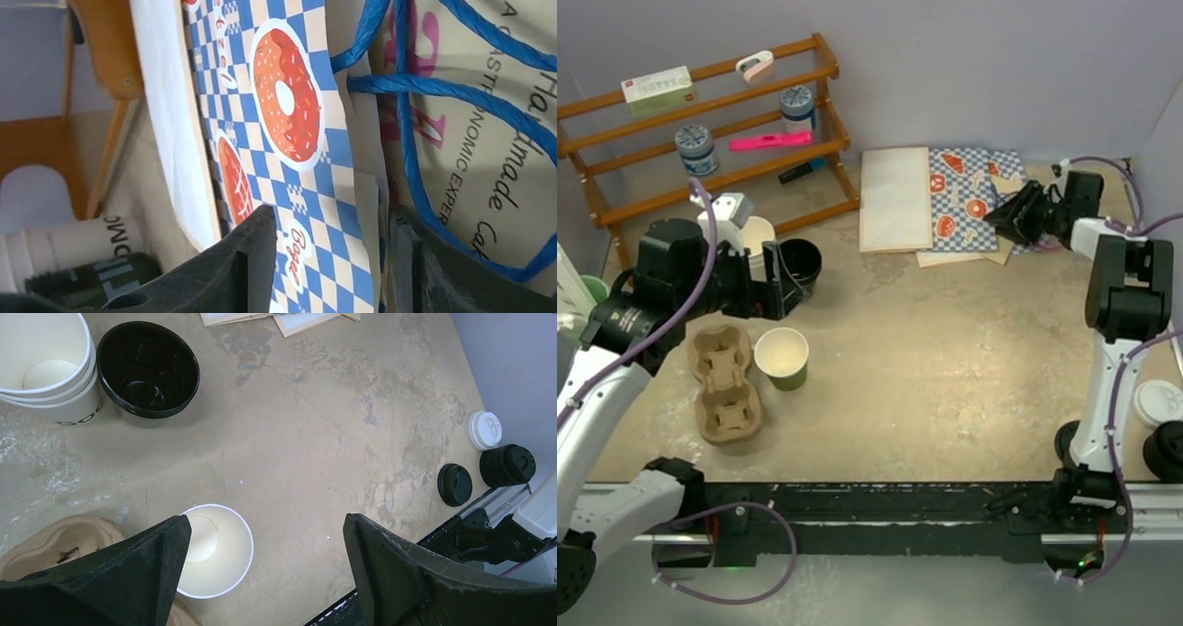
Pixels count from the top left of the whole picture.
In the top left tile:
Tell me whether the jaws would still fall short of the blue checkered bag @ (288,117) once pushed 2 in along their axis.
No

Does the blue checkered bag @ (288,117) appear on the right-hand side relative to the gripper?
No

